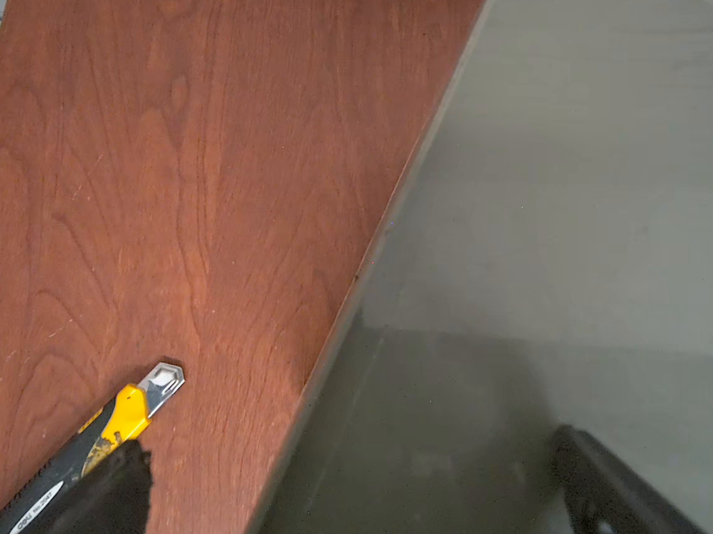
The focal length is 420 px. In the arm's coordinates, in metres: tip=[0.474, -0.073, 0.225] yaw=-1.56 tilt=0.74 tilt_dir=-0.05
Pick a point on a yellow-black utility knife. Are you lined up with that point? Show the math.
Yellow-black utility knife: pixel (117, 424)
Spot straight below the gripper: (341, 370)
Gap right in the picture ≈ -0.142 m
Gap up in the picture ≈ -0.028 m
Picture right, in the arm's axes = (cos(yaw), sin(yaw)) = (cos(-1.56), sin(-1.56)) = (0.011, -1.000)
Picture up, in the arm's axes = (-sin(yaw), cos(yaw)) = (1.000, 0.011)
Move = gap right × picture right + gap up × picture up = -0.142 × (0.011, -1.000) + (-0.028) × (1.000, 0.011) = (-0.030, 0.142) m
New position = tip + move = (0.474, -0.073) + (-0.030, 0.142) = (0.444, 0.069) m
Distance to move = √((-0.030)² + 0.142²) = 0.145 m
Lined up (within 0.02 m)? 0.145 ≥ 0.02, so no
